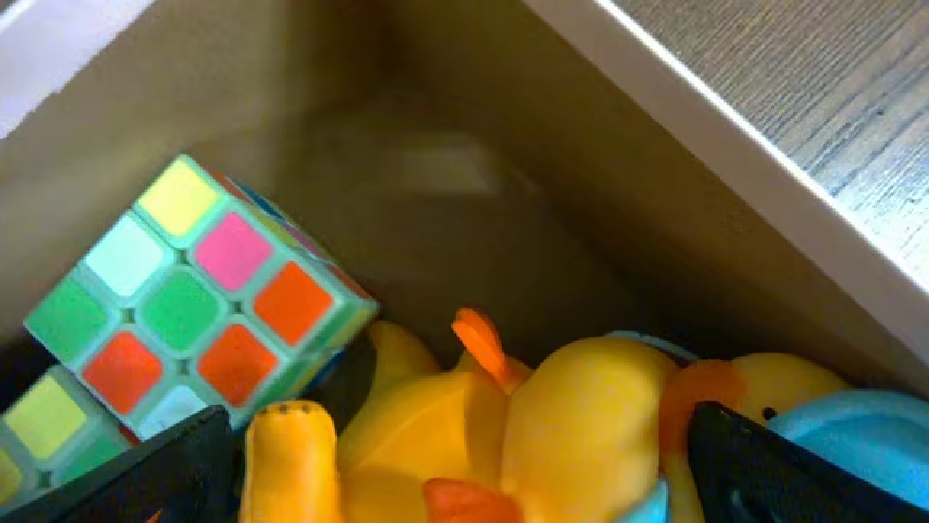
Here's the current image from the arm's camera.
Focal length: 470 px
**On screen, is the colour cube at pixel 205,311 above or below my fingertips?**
Above

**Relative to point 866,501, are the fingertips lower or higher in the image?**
Higher

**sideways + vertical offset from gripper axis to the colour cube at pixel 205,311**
2.5 in left / 0.4 in up

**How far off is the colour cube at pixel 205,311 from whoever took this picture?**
About 4.5 in

